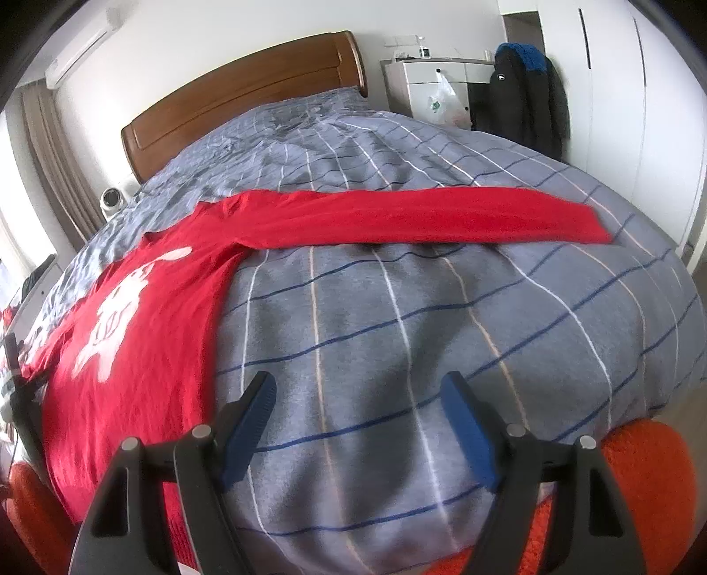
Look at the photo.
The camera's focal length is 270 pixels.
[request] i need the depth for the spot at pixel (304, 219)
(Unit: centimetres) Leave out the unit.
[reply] 24.7
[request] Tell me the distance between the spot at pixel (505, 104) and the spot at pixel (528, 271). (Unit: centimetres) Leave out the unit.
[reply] 170.5
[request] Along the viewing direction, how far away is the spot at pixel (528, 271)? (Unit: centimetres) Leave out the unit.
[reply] 15.9
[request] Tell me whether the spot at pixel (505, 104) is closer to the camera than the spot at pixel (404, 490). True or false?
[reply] False
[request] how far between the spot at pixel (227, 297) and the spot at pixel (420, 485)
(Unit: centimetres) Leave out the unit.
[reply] 18.3
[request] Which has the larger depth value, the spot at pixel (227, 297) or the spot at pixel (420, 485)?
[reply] spot at pixel (227, 297)
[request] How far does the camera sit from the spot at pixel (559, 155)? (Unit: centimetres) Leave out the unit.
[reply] 129.2
